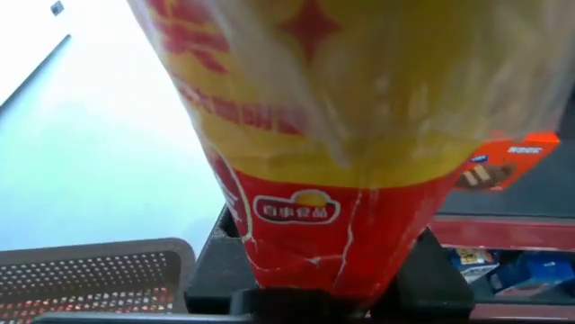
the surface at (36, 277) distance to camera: 35 cm
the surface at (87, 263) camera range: 35 cm
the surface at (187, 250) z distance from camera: 37 cm
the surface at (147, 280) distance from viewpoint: 38 cm
